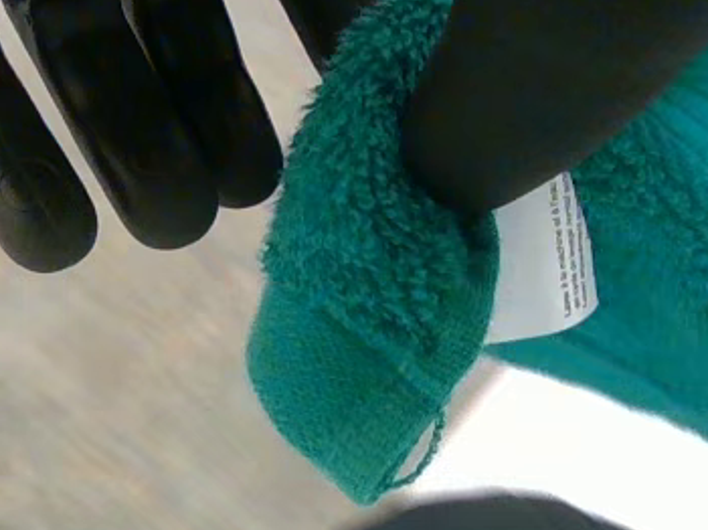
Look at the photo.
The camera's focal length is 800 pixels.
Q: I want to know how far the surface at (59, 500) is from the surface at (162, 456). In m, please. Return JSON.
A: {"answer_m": 0.092}
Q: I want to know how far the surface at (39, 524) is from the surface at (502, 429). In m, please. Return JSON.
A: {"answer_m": 0.385}
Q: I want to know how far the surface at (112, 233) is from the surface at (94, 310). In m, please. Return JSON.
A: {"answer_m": 0.065}
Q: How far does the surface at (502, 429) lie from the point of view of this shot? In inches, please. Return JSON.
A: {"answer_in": 25.5}
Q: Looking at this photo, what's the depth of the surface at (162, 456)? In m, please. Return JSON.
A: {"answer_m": 0.651}
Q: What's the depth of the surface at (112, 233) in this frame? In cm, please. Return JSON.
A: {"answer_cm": 62.8}
